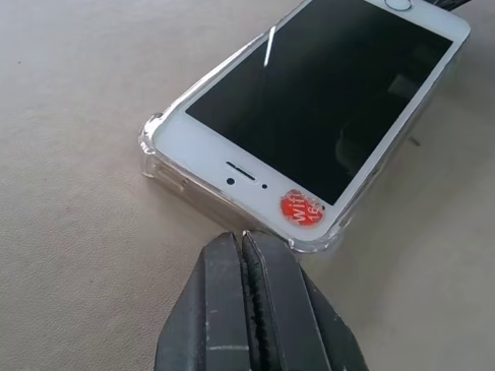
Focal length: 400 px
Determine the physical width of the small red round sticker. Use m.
0.011 m
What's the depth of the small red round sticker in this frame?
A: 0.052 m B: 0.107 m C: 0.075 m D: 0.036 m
B
